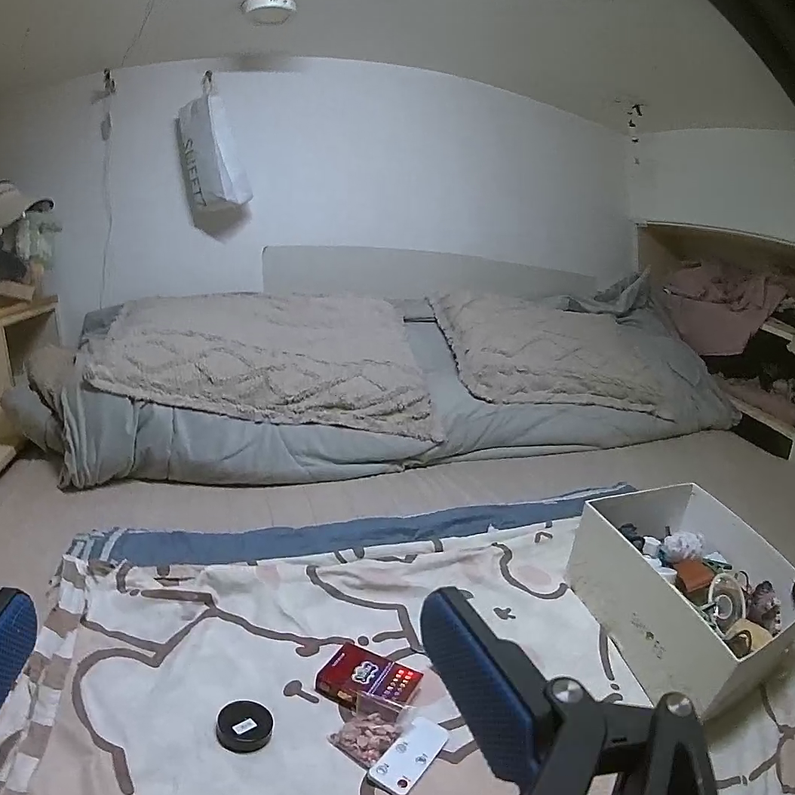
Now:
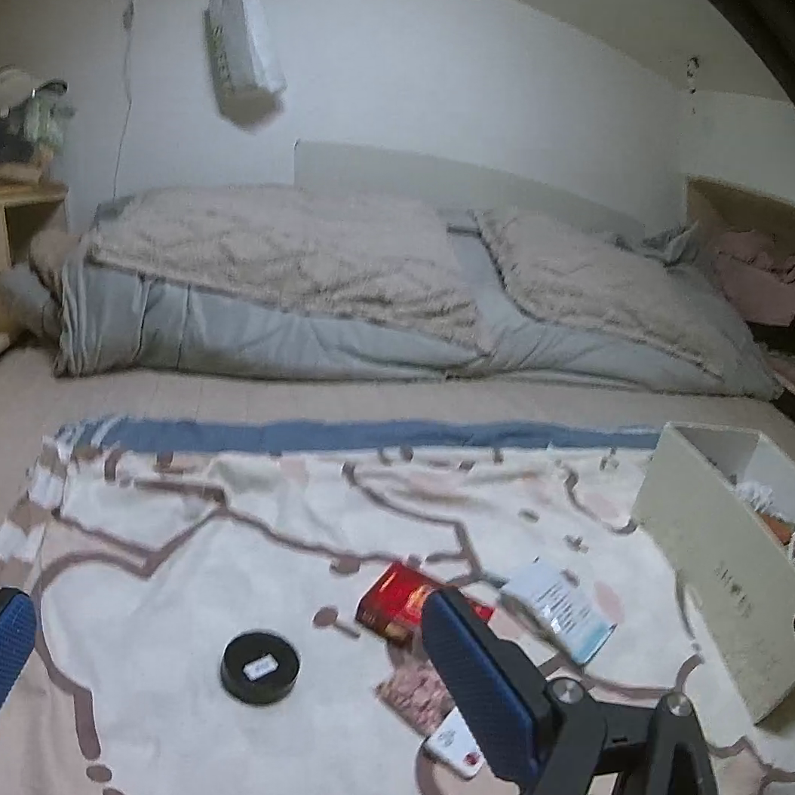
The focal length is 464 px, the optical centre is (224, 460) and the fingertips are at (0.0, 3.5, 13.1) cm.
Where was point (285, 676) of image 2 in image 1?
[263, 731]
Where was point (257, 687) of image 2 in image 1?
[242, 740]
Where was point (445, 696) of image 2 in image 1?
[382, 739]
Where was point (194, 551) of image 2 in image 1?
[191, 644]
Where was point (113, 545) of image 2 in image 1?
[129, 643]
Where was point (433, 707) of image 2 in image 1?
[372, 748]
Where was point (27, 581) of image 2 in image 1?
[68, 673]
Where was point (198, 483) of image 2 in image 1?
[192, 591]
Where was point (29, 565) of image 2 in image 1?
[68, 661]
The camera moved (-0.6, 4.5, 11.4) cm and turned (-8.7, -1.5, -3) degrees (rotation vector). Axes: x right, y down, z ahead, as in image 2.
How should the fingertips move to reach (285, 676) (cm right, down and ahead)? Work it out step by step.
In image 1: (263, 731)
Lens distortion: too large to triangulate
Estimated depth ≈ 25.4 cm
Right of the camera ≈ 3.7 cm
Down from the camera ≈ 12.9 cm
From the fingertips = (right, down, depth) - fingertips = (3.7, 12.9, 25.4) - (0.0, 3.5, 13.1) = (3.7, 9.4, 12.3) cm
Between the fingers? no
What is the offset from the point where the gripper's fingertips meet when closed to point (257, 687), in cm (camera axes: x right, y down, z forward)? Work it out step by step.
In image 1: (242, 740)
Lens distortion: too large to triangulate
Estimated depth ≈ 24.8 cm
Right of the camera ≈ 2.0 cm
Down from the camera ≈ 13.3 cm
From the fingertips = (right, down, depth) - fingertips = (2.0, 13.3, 24.8) - (0.0, 3.5, 13.1) = (2.0, 9.8, 11.7) cm
Between the fingers? no
